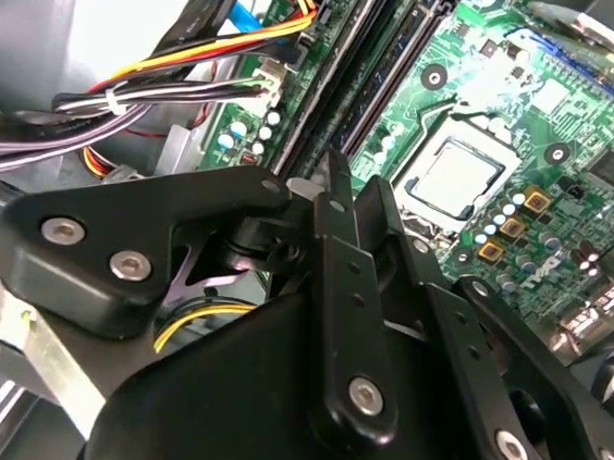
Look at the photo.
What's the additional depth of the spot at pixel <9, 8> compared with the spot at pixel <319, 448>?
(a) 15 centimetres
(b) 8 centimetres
(a) 15 centimetres
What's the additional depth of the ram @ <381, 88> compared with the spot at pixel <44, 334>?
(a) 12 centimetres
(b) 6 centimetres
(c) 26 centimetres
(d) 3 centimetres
(a) 12 centimetres
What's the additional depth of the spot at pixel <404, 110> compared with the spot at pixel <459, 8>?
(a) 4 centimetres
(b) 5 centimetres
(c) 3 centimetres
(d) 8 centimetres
(c) 3 centimetres
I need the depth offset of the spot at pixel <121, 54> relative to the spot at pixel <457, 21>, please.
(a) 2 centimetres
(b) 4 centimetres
(b) 4 centimetres
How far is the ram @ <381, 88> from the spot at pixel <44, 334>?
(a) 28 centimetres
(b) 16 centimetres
(b) 16 centimetres
